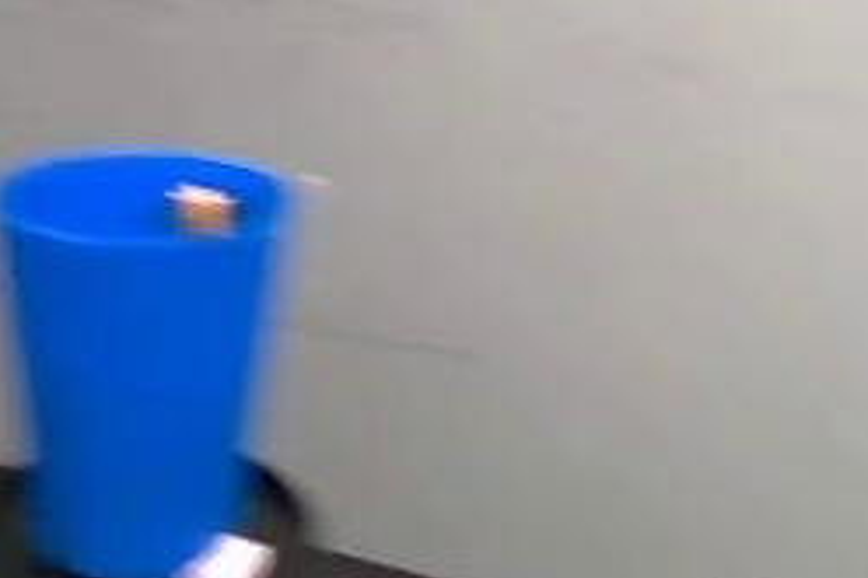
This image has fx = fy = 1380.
Please tell me how long the blue cup is.
(a) 18.3 centimeters
(b) 9.6 centimeters
(c) 5.0 centimeters
-> b
Estimate the camera's range to the blue cup.
(a) 27.2 centimeters
(b) 56.6 centimeters
-> a
How much jaw opening does the blue cup require?
(a) 8.5 centimeters
(b) 5.2 centimeters
-> b
